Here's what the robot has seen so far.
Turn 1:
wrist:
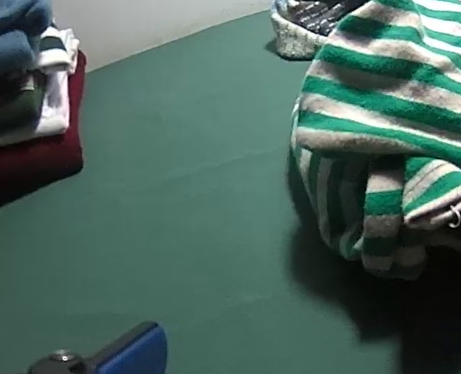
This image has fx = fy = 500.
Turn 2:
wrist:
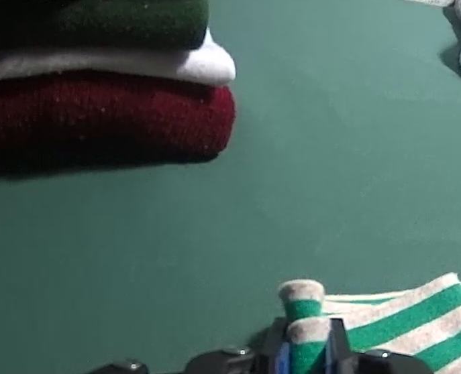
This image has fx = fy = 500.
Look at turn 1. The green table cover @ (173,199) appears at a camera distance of 363 mm.
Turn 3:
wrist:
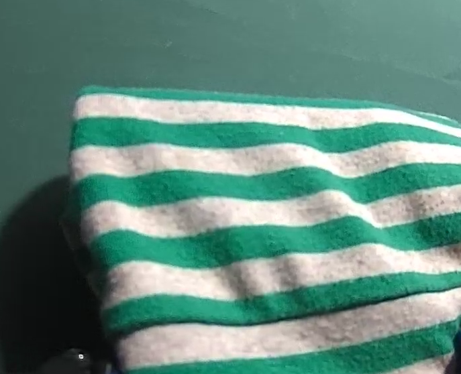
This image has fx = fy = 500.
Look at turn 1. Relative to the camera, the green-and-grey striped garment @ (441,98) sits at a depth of 192 mm.
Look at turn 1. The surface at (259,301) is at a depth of 270 mm.
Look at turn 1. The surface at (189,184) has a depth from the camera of 371 mm.
